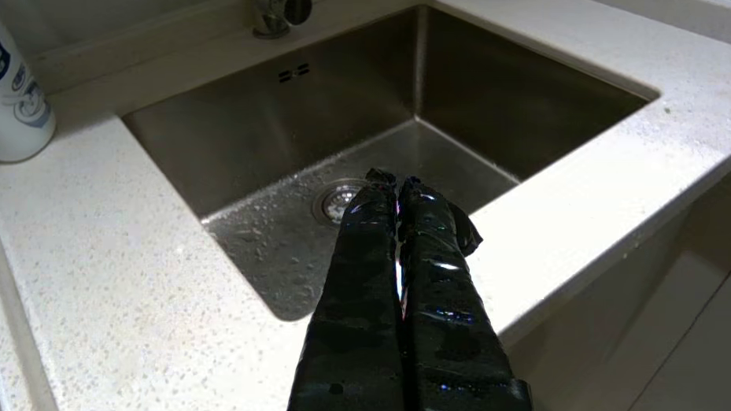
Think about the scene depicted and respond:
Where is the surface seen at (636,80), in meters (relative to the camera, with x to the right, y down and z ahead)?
(0.306, -0.140, 0.603)

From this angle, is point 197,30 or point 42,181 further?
point 197,30

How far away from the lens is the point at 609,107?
63.4 cm

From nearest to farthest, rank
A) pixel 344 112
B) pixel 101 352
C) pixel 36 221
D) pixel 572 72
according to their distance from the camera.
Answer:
pixel 101 352 → pixel 36 221 → pixel 572 72 → pixel 344 112

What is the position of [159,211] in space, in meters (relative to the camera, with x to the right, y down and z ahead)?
(-0.190, 0.006, 0.464)

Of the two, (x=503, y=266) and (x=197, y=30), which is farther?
(x=197, y=30)

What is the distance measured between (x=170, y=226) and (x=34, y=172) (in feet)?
0.601

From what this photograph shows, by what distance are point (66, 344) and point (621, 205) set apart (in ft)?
1.519

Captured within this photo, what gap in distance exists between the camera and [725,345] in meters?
0.646

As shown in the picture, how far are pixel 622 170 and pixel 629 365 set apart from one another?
0.437 metres

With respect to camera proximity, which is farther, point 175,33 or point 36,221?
point 175,33

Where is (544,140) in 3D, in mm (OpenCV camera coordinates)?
(245, -89, 728)

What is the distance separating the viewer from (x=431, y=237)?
0.114 m

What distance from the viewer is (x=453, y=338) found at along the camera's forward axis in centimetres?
8.7

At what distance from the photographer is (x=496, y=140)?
80.0 cm

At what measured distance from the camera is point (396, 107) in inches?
34.81

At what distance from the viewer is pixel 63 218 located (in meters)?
0.460

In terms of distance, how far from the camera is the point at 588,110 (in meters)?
0.657

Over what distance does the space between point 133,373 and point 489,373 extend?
0.330m

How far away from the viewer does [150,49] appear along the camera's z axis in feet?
2.253

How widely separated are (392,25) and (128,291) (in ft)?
1.837

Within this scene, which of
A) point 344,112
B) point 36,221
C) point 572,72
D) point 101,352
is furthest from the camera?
point 344,112

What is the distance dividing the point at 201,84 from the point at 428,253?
0.607 m
